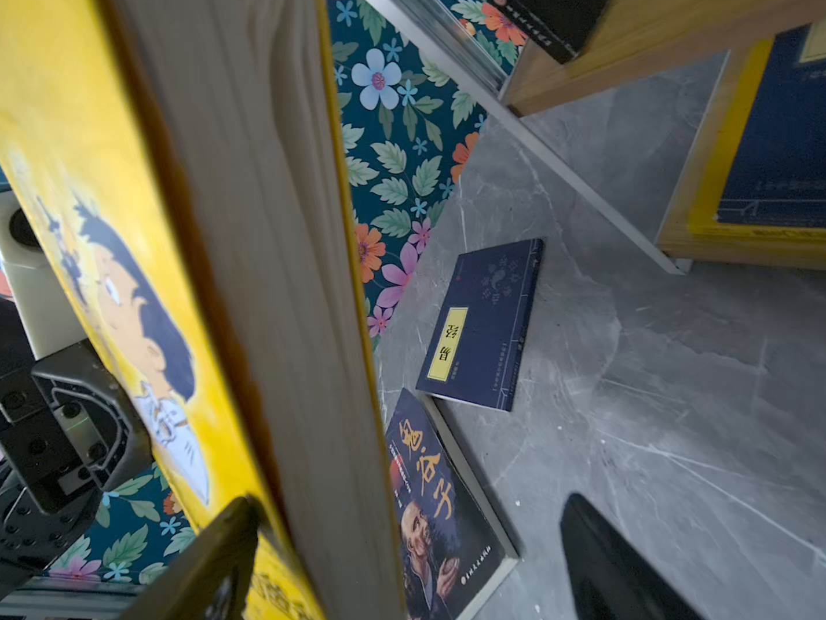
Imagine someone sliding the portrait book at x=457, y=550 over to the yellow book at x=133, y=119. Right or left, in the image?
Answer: left
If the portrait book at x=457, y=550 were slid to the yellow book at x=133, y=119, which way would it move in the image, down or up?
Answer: up
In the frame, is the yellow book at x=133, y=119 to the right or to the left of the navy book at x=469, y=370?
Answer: left
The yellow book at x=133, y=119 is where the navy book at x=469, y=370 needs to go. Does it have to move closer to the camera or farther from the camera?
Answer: closer
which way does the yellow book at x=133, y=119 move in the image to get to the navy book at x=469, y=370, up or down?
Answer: down
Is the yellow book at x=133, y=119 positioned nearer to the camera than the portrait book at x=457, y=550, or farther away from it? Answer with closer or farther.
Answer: closer
